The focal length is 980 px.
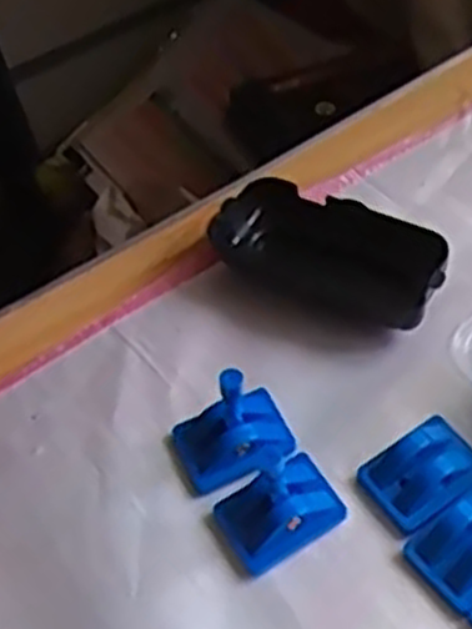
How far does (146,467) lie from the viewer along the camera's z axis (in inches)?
16.44

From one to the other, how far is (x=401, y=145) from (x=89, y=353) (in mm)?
204

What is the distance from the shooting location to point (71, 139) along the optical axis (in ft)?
4.143

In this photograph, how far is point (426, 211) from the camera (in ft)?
1.614

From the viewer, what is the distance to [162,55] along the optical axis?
4.205 ft

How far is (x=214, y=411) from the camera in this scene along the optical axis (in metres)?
0.416

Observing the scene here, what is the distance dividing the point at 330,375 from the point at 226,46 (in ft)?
3.024

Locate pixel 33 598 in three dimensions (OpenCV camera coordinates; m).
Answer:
(-0.076, 0.107, 0.386)

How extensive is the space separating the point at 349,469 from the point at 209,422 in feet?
0.201

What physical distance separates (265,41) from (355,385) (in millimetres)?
987

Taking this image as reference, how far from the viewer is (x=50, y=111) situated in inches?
52.39

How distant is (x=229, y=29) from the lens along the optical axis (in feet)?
4.226

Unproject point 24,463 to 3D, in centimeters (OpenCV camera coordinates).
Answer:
(-8.8, 6.2, 42.6)

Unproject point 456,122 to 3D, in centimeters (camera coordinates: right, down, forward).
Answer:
(12.3, -10.7, 53.4)

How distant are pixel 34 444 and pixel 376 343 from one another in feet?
0.512

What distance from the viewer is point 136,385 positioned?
44.3 centimetres

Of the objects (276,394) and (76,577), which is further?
(276,394)

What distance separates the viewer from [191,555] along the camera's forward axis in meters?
0.392

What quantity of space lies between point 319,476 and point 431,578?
0.201ft
